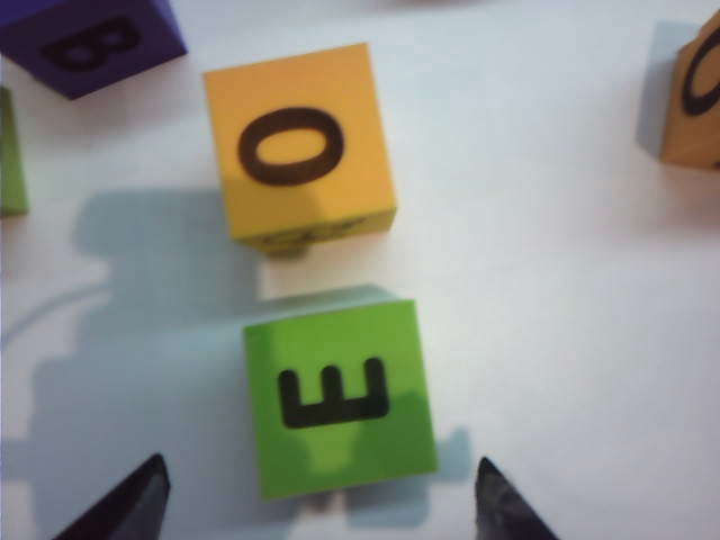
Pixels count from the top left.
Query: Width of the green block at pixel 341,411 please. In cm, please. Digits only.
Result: 5
